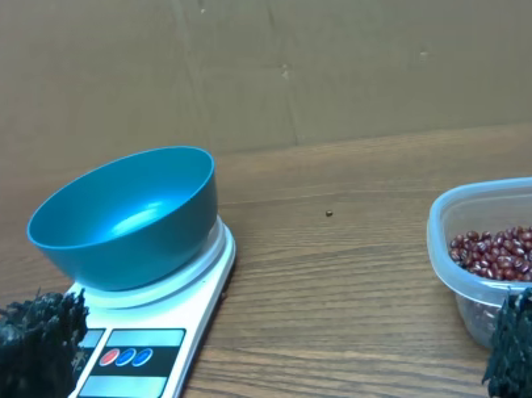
Q: The white scale at <147, 321> lands on which side, right or left, if the image is flipped top-to-bottom?
A) right
B) left
A: B
Q: For a person standing where the camera is and facing the same way, which hand, right or left, is farther from the white scale at <147, 321>?
A) left
B) right
A: B
